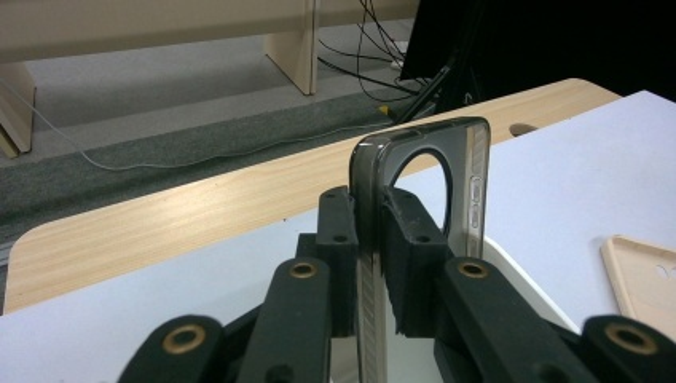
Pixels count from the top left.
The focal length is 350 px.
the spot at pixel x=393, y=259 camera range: 3.5 in
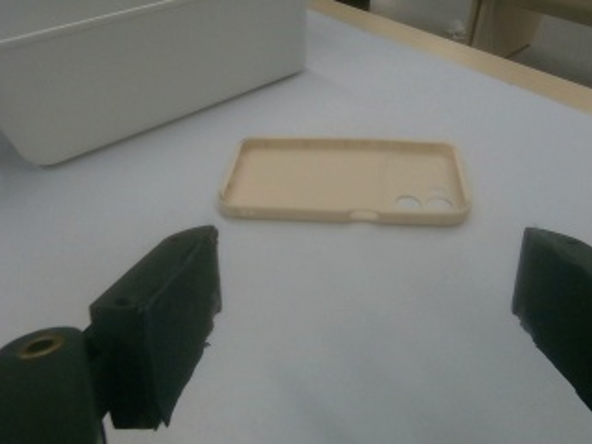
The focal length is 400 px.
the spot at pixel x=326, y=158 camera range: 12.2 in
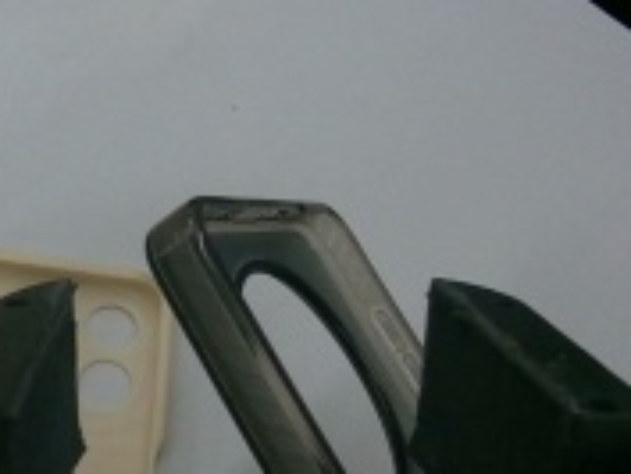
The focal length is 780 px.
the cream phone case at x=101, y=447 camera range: 9.3 in
